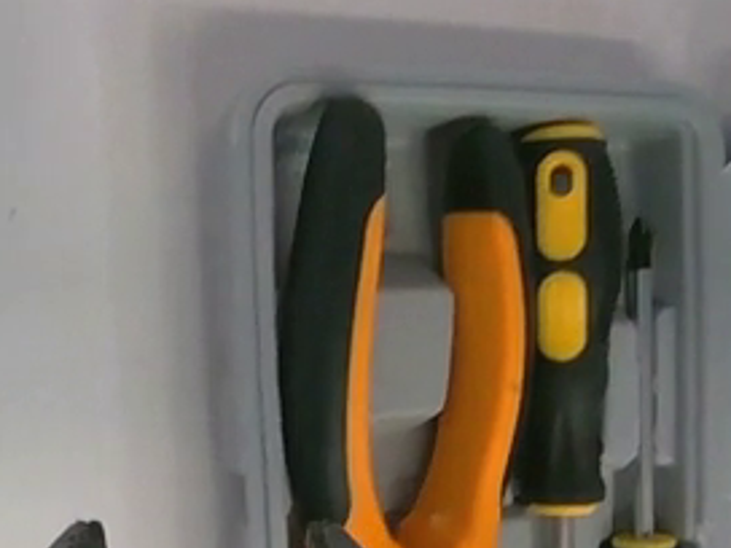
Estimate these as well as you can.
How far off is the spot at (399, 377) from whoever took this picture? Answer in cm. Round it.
22 cm.
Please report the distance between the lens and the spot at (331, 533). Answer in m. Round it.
0.14 m.
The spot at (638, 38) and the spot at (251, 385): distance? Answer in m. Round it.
0.14 m.
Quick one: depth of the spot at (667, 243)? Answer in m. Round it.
0.26 m.
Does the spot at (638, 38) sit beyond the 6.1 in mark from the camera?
Yes.
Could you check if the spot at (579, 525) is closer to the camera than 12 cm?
No.
